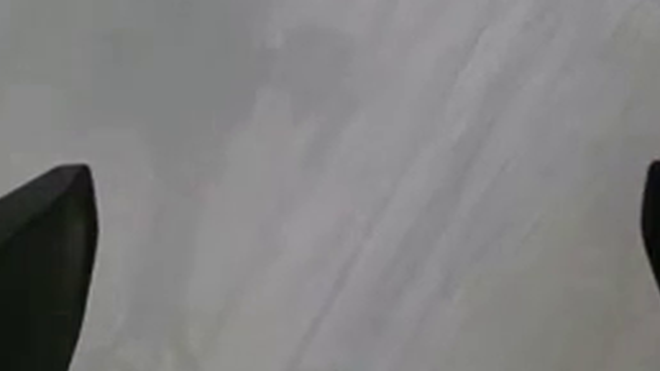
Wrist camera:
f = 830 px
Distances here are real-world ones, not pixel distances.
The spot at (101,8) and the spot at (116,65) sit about 1.9 cm from each other.
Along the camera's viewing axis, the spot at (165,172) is 28.2 cm out.
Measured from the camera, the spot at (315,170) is 28.9 cm away.
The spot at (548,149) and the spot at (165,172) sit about 13.6 cm from each other.
